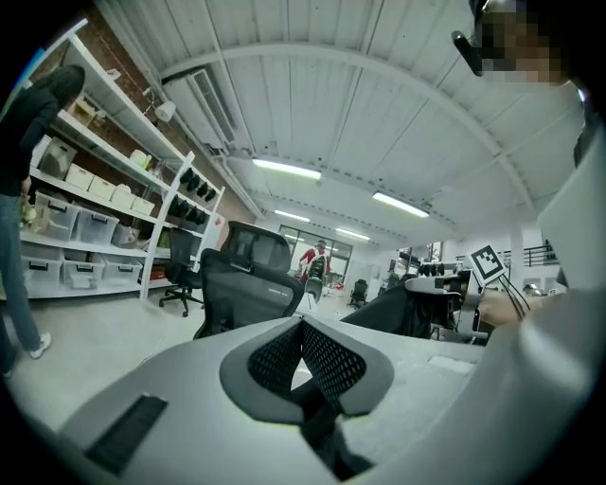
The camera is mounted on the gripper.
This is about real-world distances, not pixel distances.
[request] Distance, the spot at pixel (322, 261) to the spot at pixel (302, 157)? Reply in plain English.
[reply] Straight-line distance, the spot at pixel (322, 261) to the spot at pixel (302, 157): 1.99 m.
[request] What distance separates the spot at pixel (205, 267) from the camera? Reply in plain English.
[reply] The range from the camera to the spot at pixel (205, 267) is 0.61 m.
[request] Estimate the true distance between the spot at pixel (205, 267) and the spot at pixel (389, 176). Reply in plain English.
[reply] As the crow flies, the spot at pixel (205, 267) to the spot at pixel (389, 176) is 2.91 m.
